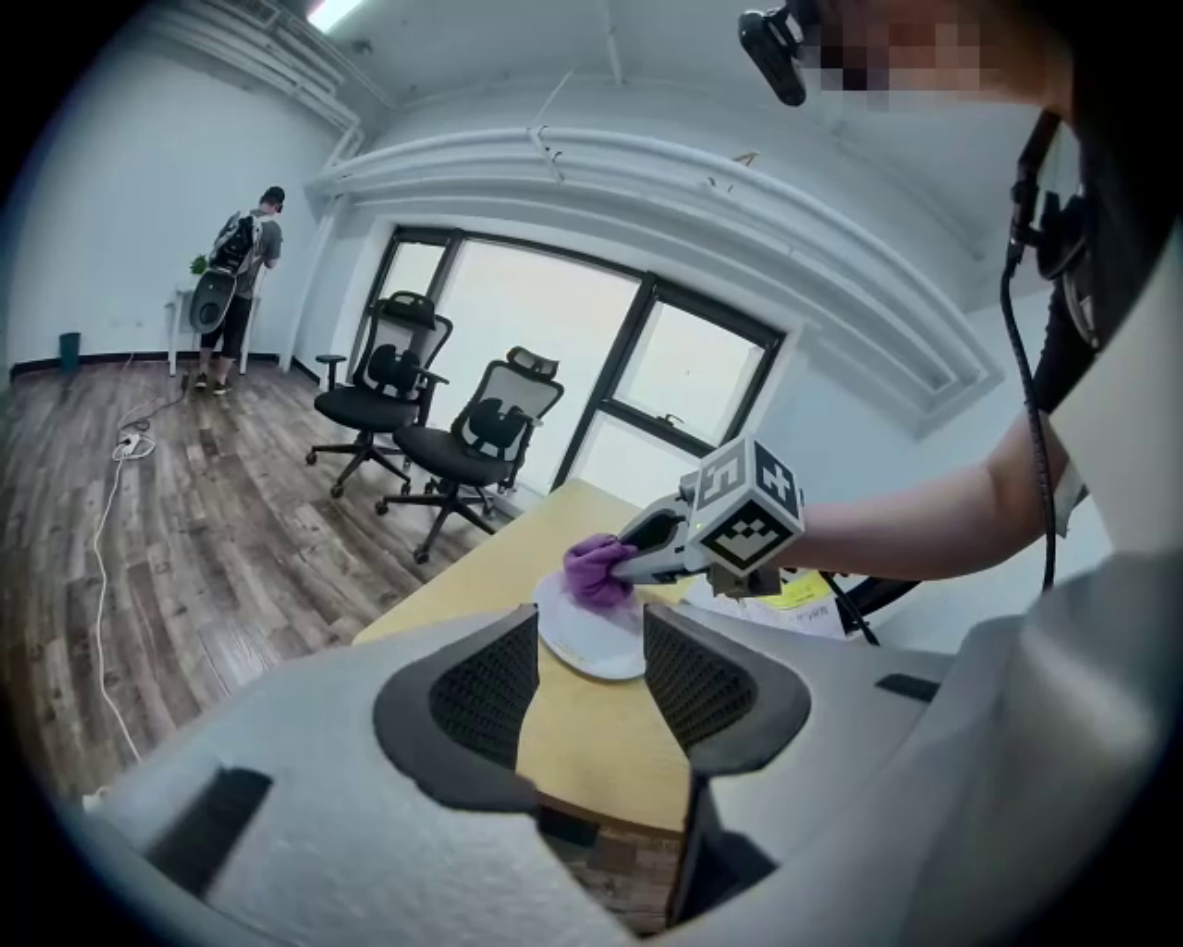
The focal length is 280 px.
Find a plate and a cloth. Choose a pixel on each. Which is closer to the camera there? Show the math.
Plate: at (601, 642), depth ≈ 26.8 cm
Cloth: at (588, 561), depth ≈ 29.4 cm
Depths: 26.8 < 29.4
Answer: plate
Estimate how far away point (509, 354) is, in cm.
167.7
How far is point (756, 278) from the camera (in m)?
1.225
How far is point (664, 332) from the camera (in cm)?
168.0
